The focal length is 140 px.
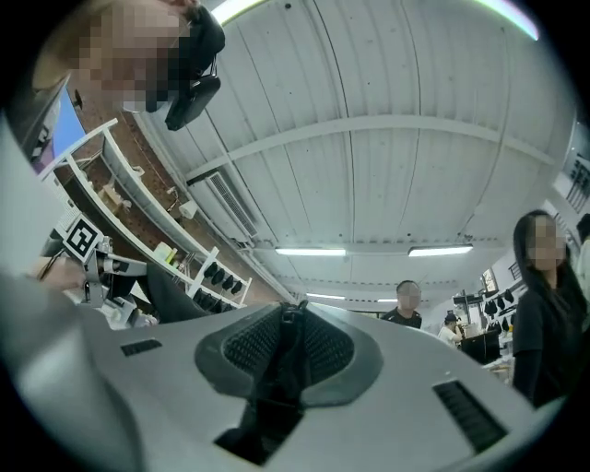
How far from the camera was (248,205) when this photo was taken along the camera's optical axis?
2377mm

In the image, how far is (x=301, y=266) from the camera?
3773mm

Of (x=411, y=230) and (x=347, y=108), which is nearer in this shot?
(x=347, y=108)

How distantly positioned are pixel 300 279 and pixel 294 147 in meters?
3.946

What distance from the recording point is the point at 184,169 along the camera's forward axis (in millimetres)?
2013

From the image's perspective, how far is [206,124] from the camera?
4.505 feet

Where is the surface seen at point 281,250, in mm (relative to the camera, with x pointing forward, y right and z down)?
(2461, -213, 280)

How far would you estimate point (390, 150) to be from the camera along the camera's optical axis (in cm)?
119.1

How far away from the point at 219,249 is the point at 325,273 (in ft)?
9.007

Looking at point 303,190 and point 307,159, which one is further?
point 303,190

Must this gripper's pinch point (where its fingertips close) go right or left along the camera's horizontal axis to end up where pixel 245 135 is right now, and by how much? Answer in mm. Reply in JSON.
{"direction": "left", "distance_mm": 576}

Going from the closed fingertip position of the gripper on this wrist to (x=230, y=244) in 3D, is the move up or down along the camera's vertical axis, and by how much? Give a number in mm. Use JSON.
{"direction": "down", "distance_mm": 171}

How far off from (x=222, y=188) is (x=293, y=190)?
1.034 meters

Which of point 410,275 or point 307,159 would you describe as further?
point 410,275

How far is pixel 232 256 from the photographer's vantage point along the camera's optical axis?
306.2 cm

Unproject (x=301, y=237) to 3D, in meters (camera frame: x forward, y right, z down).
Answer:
(2.736, 0.163, 0.056)

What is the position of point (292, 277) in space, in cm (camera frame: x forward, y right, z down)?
(457.9, -3.1, 146.1)

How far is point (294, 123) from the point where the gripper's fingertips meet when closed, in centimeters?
167.4

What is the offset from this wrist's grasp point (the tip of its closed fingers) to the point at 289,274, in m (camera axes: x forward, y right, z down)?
(4.295, -0.111, 1.227)

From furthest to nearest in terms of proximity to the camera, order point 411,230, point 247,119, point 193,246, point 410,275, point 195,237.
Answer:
point 410,275 → point 195,237 → point 411,230 → point 193,246 → point 247,119

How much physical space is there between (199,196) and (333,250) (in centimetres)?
233.1

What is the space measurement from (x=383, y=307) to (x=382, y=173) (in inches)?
192.31

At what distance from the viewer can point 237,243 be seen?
10.000 feet

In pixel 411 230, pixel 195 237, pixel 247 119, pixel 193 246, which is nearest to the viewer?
pixel 247 119

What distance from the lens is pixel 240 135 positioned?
57.48 inches

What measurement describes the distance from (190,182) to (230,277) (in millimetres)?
1703

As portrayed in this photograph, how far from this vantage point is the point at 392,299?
351.8 cm
